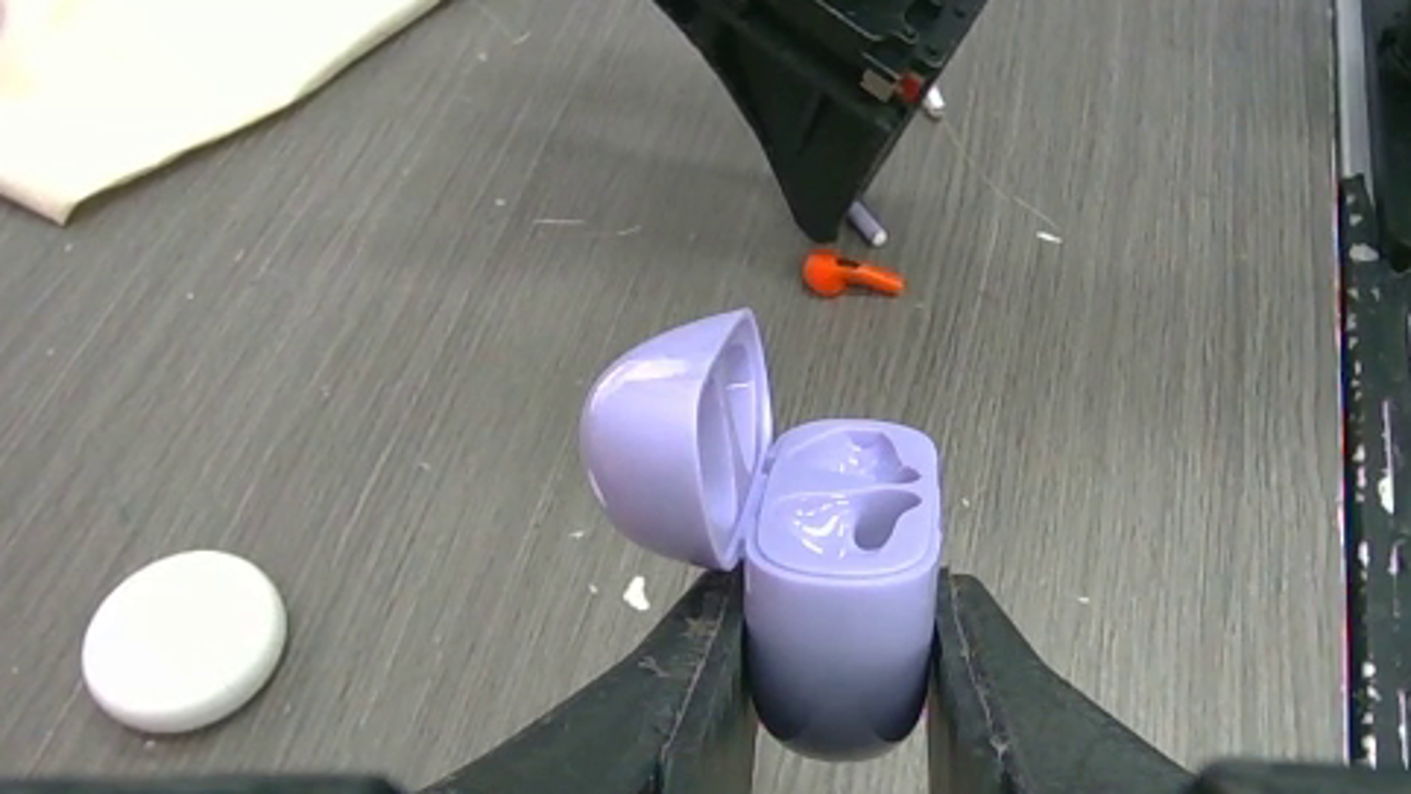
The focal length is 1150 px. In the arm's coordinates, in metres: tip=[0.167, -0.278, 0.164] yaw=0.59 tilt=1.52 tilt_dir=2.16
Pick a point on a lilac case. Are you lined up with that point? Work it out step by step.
Lilac case: pixel (826, 511)
Where the gripper would land if it went straight down: (832, 588)
Offset right in the picture: about 0.002 m
Offset up in the picture: about -0.008 m (measured parallel to the ground, though from here the point appears above the landing spot)
Picture right, in the arm's axes = (cos(yaw), sin(yaw)) = (cos(0.59), sin(0.59)) = (0.831, 0.556)
Picture up, in the arm's axes = (-sin(yaw), cos(yaw)) = (-0.556, 0.831)
Move = offset right * picture right + offset up * picture up = 0.002 * (0.831, 0.556) + (-0.008) * (-0.556, 0.831) = (0.006, -0.006) m
Target = tip + move = (0.167, -0.278) + (0.006, -0.006) = (0.173, -0.284) m
Distance to move = sqrt(0.006^2 + (-0.006)^2) = 0.008 m
Lined up (within 0.02 m)? 0.008 < 0.02, so yes
